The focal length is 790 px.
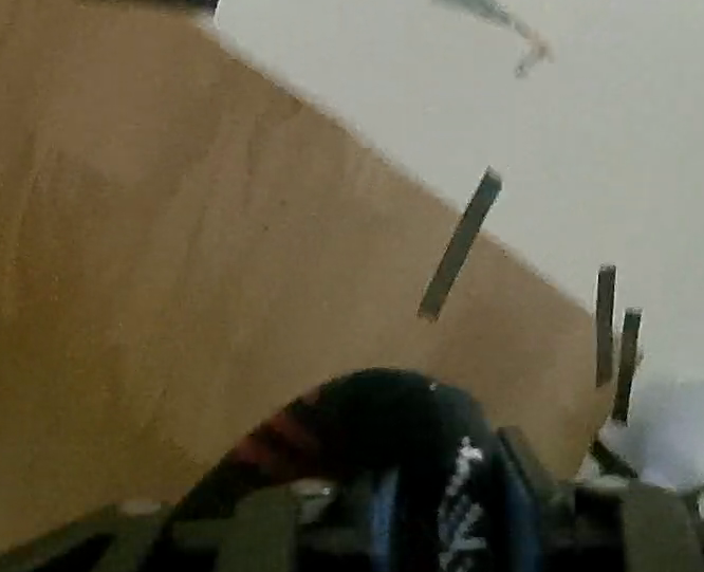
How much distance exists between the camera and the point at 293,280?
54.6 centimetres

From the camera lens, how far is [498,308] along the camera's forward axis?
59.8 cm

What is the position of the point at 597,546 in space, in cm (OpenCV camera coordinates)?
(3.0, 3.3, 9.0)

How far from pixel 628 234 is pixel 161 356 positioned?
1.281ft

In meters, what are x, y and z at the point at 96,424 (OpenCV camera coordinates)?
(-0.181, 0.096, 0.524)

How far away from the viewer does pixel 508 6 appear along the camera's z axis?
0.580 metres

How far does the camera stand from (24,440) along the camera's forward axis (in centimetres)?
51.1

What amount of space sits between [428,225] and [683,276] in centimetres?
25.6

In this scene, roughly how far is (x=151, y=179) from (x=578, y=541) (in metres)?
0.451

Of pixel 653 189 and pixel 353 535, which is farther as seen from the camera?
pixel 653 189

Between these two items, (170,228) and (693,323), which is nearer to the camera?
(170,228)

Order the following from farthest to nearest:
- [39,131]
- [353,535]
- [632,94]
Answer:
[632,94] → [39,131] → [353,535]

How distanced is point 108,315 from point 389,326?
0.664ft

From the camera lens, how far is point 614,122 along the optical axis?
24.25 inches

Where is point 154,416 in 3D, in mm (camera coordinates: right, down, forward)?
(-140, 91, 535)

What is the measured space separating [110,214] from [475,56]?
0.967 ft

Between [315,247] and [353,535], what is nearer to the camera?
[353,535]

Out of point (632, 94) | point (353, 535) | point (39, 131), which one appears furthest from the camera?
point (632, 94)

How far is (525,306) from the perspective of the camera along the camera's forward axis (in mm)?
604

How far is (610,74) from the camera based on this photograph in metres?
0.609

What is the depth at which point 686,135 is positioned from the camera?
0.635m

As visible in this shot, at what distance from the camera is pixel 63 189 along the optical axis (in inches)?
19.25

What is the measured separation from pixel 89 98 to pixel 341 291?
0.221 m
